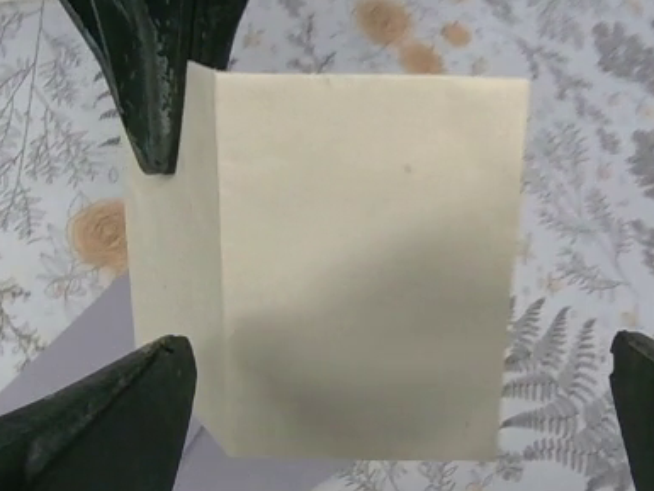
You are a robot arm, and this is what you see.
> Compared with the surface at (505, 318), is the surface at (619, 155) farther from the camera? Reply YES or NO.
YES
